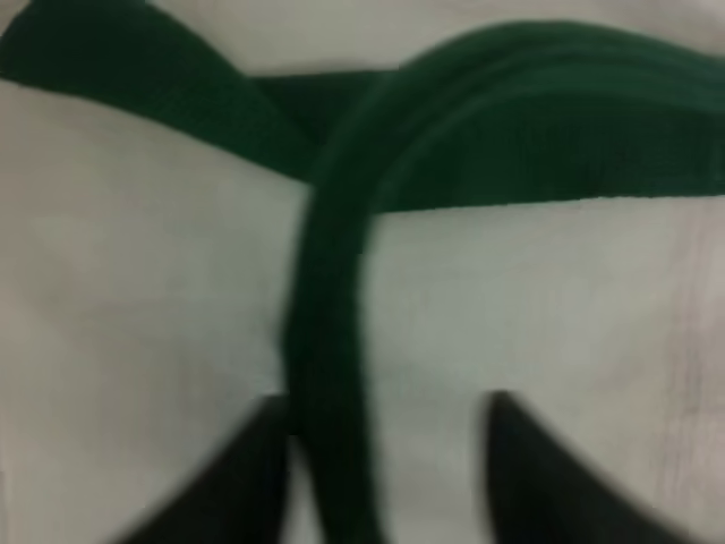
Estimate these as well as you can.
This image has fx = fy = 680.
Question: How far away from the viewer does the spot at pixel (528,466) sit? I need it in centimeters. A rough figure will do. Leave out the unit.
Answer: 10

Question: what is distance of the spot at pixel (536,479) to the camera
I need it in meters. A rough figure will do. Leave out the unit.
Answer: 0.09

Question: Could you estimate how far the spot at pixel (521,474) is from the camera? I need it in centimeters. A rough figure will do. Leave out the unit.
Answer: 10

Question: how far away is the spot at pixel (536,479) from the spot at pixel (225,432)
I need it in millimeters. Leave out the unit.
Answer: 177

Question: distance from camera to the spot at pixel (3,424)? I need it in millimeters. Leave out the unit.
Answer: 238

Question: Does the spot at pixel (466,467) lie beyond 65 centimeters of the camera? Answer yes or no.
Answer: No

